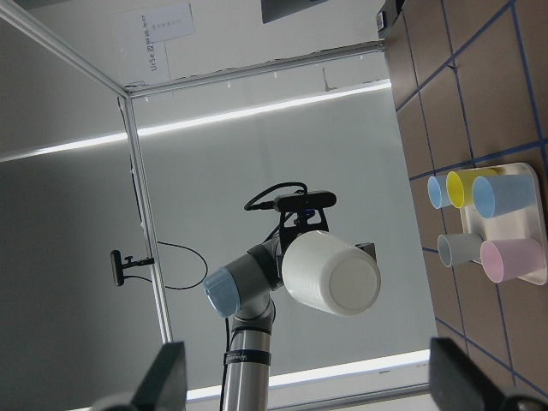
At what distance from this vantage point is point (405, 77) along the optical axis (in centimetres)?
120.9

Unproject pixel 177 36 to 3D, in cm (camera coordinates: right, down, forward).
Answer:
(-65.8, -113.5, 267.0)

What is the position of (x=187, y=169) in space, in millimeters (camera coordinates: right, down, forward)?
(-577, -239, 2617)

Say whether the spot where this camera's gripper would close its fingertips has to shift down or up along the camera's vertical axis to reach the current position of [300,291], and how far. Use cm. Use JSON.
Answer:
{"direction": "down", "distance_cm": 5.1}

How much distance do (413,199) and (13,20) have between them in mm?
1194

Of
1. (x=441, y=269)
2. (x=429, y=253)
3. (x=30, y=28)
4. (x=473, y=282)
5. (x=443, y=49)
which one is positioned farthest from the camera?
(x=429, y=253)

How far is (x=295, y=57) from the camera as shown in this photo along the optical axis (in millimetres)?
1396

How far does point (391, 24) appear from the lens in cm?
124.3

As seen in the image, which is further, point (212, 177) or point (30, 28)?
point (212, 177)

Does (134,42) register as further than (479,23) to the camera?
Yes

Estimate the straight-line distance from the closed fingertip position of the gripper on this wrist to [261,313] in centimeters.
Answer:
58.3

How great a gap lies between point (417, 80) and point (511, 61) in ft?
1.470

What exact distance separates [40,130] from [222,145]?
119.2 cm

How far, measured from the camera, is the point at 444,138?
1010mm

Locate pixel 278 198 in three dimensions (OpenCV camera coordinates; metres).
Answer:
(0.005, -0.011, 0.623)

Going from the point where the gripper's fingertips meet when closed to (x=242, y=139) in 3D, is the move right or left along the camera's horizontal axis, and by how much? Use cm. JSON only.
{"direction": "left", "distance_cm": 22.6}

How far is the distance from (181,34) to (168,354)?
2.865m

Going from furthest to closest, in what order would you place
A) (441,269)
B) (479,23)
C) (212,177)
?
(212,177) > (441,269) > (479,23)

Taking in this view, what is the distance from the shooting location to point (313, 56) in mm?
1389

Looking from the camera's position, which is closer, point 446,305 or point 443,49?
point 443,49

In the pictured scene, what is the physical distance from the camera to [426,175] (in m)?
1.188

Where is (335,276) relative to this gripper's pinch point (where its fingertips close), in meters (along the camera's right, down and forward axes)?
(0.057, 0.025, 0.301)

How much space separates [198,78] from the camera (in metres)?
1.429

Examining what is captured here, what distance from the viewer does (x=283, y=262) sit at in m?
0.546

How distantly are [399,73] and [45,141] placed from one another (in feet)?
7.609

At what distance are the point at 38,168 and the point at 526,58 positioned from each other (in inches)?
108.98

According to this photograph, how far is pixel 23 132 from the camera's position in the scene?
8.551 ft
